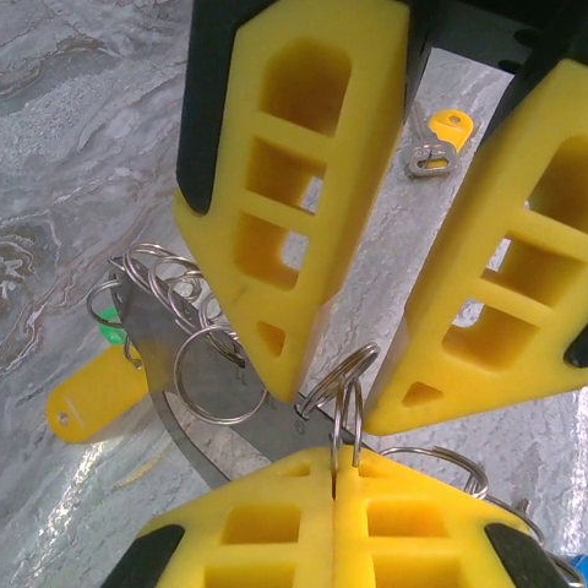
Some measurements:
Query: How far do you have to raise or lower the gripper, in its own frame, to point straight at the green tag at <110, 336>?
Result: down 26 millimetres
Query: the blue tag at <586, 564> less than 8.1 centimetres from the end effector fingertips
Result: no
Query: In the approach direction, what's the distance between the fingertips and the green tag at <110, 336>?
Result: 96 millimetres
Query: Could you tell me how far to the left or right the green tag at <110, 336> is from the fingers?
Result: left 88 millimetres
